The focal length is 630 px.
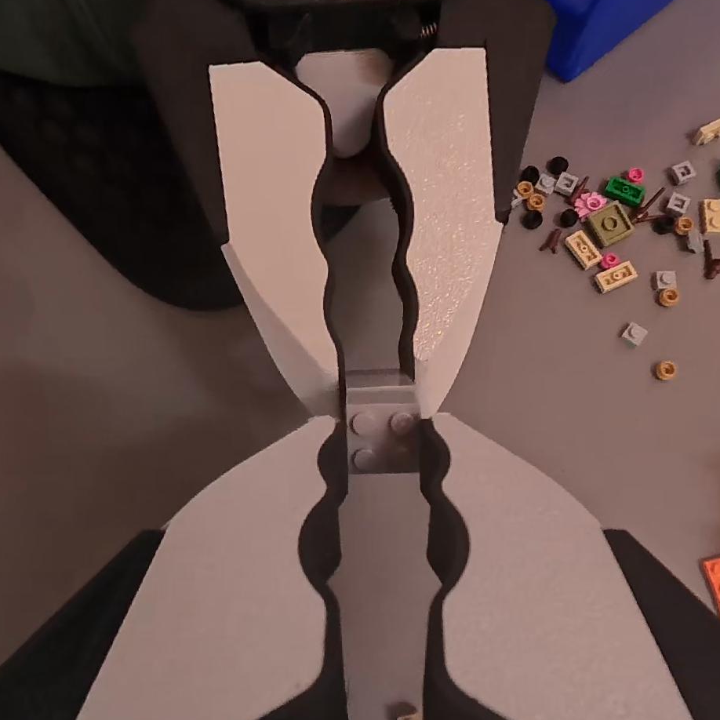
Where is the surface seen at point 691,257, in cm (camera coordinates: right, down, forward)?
(14.6, -4.2, 28.2)

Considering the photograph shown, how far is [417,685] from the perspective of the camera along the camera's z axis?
0.720 feet

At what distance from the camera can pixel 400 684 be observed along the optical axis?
0.22 m

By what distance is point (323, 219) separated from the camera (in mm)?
285

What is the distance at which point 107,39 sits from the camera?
0.28m

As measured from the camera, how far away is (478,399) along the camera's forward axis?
0.859ft

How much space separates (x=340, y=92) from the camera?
189 millimetres

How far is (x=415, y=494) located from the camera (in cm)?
24.7

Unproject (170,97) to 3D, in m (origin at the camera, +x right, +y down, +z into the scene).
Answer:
(-0.044, -0.059, 0.164)

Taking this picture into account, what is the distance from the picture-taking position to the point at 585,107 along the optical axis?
31.3 centimetres

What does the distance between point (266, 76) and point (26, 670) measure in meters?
0.14

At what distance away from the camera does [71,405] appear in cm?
26.8

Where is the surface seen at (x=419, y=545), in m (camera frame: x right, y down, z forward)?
(0.024, 0.075, 0.240)
